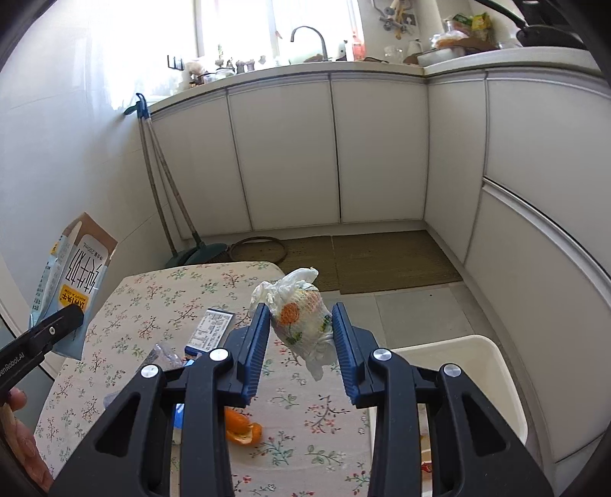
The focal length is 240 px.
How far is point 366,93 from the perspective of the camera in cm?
72.3

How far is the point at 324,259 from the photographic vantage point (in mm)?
970

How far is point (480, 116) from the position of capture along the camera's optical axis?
1.415ft

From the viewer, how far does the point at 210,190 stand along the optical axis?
3.151 ft

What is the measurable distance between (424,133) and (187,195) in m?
1.07

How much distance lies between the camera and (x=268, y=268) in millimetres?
507

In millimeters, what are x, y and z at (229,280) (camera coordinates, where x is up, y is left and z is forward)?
(-57, 147, 473)

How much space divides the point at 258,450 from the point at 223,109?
1.01 meters

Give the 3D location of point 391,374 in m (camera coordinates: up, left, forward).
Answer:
(-0.039, -0.029, 0.064)

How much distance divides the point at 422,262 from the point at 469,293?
9.56 inches

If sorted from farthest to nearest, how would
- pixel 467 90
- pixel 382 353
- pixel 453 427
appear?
pixel 467 90
pixel 382 353
pixel 453 427

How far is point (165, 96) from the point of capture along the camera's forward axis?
2.880ft

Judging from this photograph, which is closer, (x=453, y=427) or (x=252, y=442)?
(x=453, y=427)

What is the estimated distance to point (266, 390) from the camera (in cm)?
27.6

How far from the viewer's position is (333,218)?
1.03m

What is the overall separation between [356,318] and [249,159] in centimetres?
71.5

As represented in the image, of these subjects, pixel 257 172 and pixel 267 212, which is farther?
pixel 267 212
